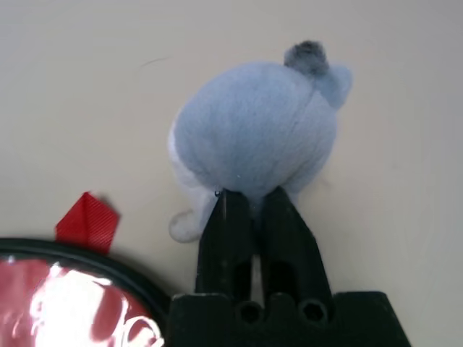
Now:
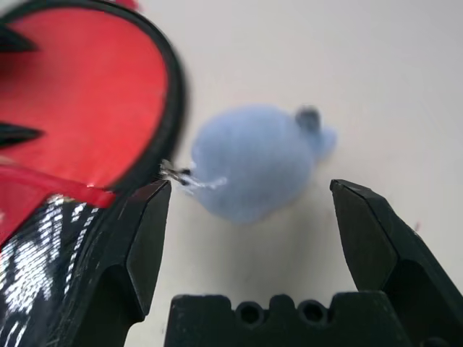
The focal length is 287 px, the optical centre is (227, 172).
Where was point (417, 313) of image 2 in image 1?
on the gripper
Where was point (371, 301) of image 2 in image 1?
on the gripper
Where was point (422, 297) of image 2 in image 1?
on the gripper
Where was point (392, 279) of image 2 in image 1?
on the gripper
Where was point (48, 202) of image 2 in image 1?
out of view
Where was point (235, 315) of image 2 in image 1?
on the gripper
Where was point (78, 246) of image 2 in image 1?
out of view
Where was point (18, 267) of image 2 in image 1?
out of view
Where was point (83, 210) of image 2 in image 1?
out of view
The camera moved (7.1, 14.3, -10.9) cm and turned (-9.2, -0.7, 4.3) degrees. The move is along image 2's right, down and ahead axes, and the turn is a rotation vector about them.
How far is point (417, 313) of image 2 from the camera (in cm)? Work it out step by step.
In image 1: it moves with the camera, so can't triangulate
Depth by eye ≈ 7.4 cm
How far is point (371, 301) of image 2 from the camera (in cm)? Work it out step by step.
In image 1: it moves with the camera, so can't triangulate
Depth by eye ≈ 6.2 cm
